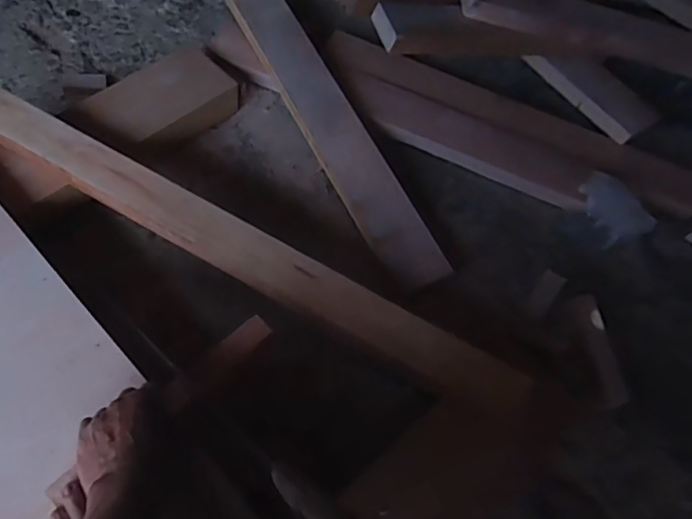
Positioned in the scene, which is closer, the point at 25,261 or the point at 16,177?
the point at 25,261

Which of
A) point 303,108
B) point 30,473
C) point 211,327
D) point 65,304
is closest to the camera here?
point 30,473

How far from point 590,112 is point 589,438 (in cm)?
51.5

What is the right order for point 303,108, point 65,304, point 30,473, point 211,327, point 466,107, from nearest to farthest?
point 30,473 → point 65,304 → point 211,327 → point 303,108 → point 466,107

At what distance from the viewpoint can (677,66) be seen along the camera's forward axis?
41.56 inches

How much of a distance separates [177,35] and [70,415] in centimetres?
69.6

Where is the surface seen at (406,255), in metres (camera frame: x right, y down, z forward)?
(0.079, -0.004, 0.782)

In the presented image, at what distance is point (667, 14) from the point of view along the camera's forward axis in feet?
3.412

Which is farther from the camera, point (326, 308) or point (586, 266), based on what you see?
point (586, 266)

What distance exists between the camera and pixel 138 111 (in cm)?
78.6

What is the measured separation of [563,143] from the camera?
916 millimetres

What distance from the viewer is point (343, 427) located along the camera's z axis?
670 mm

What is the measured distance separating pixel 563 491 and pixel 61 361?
616mm

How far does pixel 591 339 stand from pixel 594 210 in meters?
0.195

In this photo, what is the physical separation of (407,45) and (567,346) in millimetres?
608

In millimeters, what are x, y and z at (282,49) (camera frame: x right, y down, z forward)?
(-106, -331, 854)

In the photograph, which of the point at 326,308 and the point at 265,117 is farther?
the point at 265,117

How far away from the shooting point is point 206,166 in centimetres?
83.9

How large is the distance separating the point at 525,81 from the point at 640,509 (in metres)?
0.684

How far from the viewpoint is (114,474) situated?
41.6 centimetres

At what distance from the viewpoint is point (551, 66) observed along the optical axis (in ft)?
3.155

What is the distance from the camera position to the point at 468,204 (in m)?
0.878

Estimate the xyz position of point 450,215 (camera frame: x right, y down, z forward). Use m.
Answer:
(0.152, -0.066, 0.860)
